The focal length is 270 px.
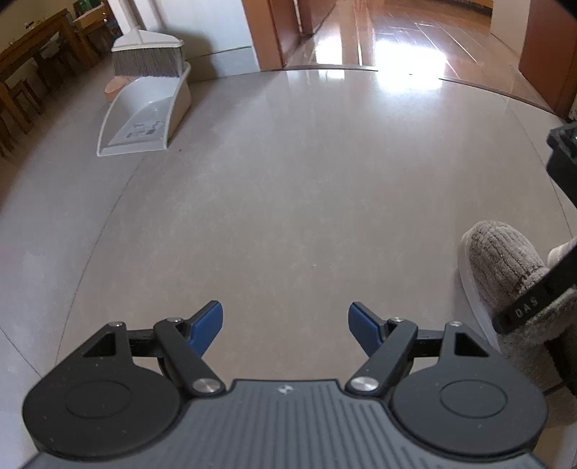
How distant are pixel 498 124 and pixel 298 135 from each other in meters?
0.41

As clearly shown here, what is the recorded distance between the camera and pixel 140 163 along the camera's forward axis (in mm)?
419

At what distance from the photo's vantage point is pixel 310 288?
0.909 ft

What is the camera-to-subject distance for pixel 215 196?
35.4cm

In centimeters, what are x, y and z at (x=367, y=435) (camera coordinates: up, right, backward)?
(-3.9, 1.5, -4.3)

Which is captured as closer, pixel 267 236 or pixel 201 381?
pixel 201 381

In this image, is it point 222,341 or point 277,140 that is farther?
point 277,140

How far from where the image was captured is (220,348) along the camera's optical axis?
25.5 centimetres

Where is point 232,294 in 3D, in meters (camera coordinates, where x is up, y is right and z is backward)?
(-0.056, -0.066, -0.283)

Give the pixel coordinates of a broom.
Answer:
(147, 53)

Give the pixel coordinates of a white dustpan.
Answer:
[144, 119]

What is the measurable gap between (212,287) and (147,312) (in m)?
0.09

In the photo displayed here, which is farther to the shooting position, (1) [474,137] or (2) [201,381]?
(1) [474,137]

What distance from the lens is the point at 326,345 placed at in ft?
0.81

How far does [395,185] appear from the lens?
0.33m

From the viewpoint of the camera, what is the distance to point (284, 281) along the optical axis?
0.28m

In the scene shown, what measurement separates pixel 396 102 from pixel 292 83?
8.36 inches

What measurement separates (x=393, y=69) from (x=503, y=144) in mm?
302

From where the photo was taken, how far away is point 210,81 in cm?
54.0
